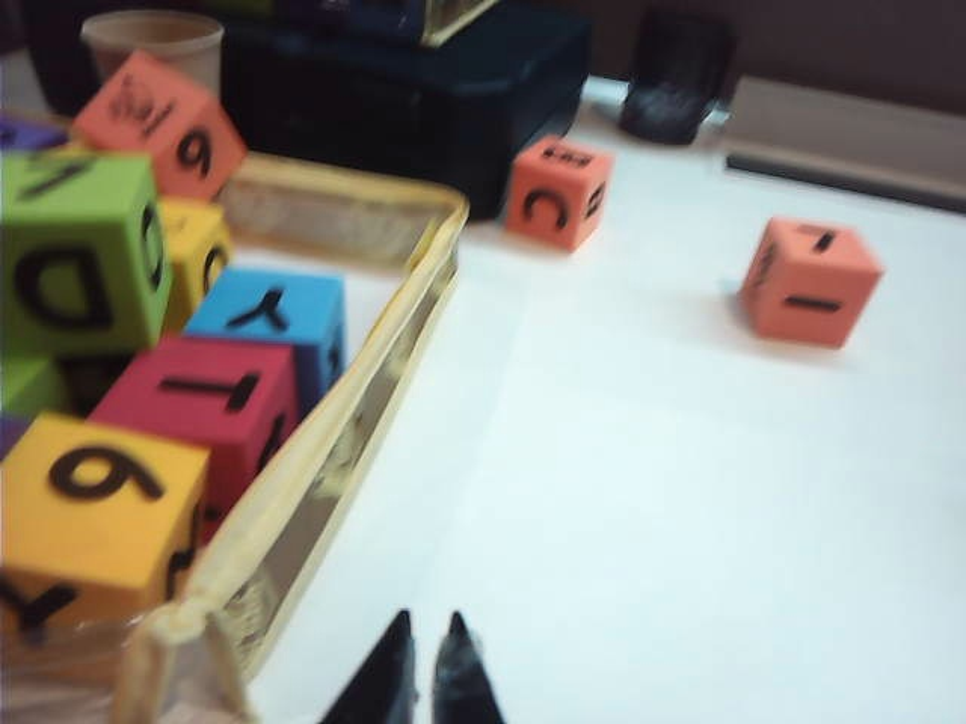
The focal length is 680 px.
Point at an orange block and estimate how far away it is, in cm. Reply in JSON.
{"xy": [153, 112], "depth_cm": 34.7}
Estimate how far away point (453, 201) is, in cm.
37.3
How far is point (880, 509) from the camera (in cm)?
29.4
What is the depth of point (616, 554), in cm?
26.0
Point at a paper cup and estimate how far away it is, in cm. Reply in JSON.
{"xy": [183, 41], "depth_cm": 42.3}
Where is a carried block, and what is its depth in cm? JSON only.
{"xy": [812, 275], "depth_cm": 36.5}
